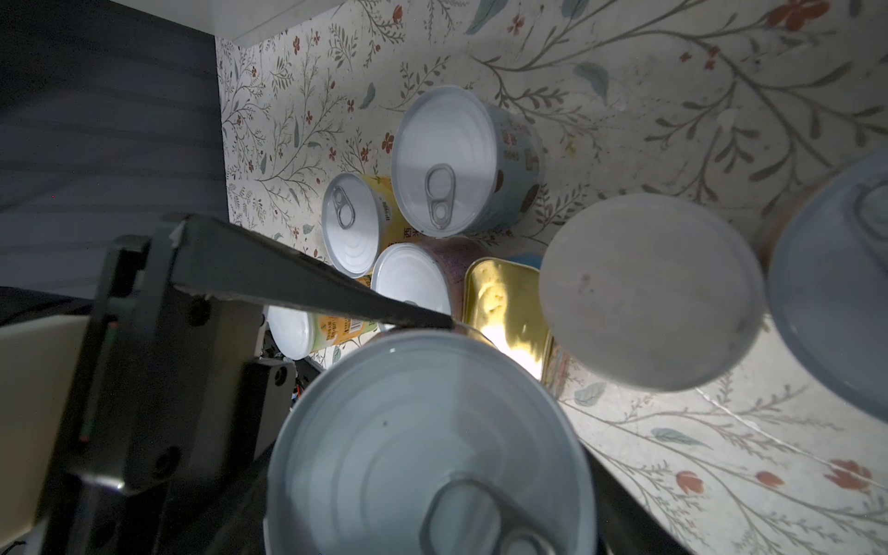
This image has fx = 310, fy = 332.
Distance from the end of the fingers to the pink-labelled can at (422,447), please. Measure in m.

roughly 0.024 meters

